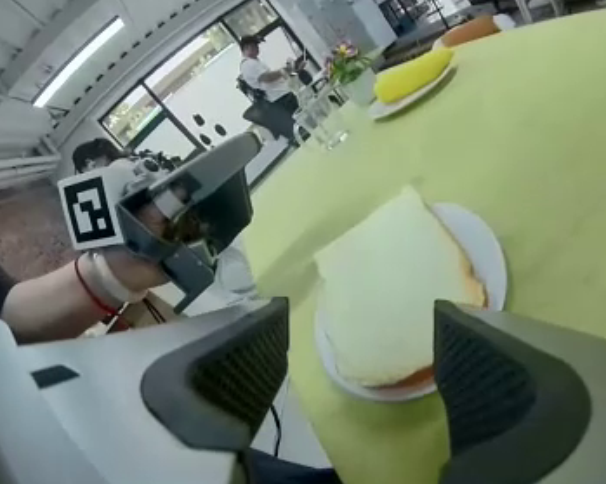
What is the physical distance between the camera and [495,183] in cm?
18.0

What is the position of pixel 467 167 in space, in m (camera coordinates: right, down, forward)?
(0.159, -0.067, 0.214)

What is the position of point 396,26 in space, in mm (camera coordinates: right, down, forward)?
(1659, -4060, 3675)

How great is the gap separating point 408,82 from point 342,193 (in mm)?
237

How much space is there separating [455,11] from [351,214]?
4428 millimetres

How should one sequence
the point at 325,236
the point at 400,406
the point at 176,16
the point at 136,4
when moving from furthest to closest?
1. the point at 176,16
2. the point at 136,4
3. the point at 325,236
4. the point at 400,406

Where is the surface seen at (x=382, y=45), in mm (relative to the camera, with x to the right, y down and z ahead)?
(1365, -3578, 3779)

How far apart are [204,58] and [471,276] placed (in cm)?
498.7

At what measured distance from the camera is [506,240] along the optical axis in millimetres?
152

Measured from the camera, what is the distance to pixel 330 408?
0.614 ft

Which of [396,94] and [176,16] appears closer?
[396,94]

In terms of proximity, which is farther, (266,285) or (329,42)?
(329,42)

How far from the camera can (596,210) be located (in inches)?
4.07

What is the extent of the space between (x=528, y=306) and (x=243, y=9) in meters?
5.27

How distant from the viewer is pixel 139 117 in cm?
381.6

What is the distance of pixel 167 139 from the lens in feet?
13.46

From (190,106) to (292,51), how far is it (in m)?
2.07

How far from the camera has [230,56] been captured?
377.8cm

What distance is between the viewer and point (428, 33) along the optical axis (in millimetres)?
2842

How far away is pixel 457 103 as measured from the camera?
0.28 m

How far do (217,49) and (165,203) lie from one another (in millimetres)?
4847

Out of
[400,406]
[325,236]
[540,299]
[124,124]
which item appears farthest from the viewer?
[124,124]

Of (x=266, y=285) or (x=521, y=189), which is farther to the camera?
(x=266, y=285)
